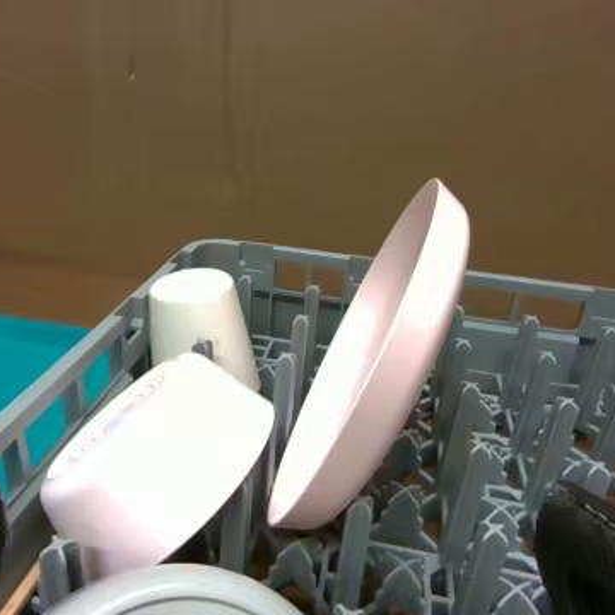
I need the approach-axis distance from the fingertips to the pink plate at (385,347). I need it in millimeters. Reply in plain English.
Projected onto the approach axis, the distance from the fingertips to the pink plate at (385,347) comes to 92 millimeters.
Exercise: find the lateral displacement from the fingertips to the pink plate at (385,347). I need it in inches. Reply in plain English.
Laterally, the pink plate at (385,347) lies away from the gripper tips by 1.5 inches to the right.
